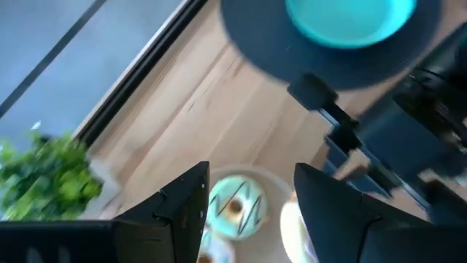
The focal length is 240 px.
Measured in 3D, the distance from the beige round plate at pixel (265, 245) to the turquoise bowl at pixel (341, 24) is 38.5 cm.
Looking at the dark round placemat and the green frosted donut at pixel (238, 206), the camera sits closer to the green frosted donut.
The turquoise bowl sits 40.9 cm from the camera.
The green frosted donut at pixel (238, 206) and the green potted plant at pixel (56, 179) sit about 22.2 cm from each other.
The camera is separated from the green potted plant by 26.8 cm.
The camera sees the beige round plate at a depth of 33.6 cm.
